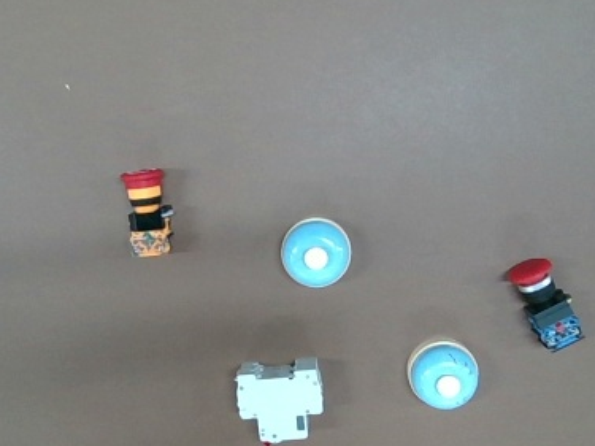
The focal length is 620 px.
<question>Tell me how far it is between the red push button at (545,299) and the white blocky switch at (280,402). Report lengths in cm. Number only.</question>
<answer>25.3</answer>
<question>depth from camera for the red push button at (545,299)
Report lengths in cm. Number only.</question>
<answer>54.1</answer>
<question>The white blocky switch at (280,402) is how far from the camera, in cm? Number only.</question>
<answer>55.4</answer>
<question>depth from camera for pixel (26,83)
Report lengths in cm. Number only.</question>
<answer>56.6</answer>
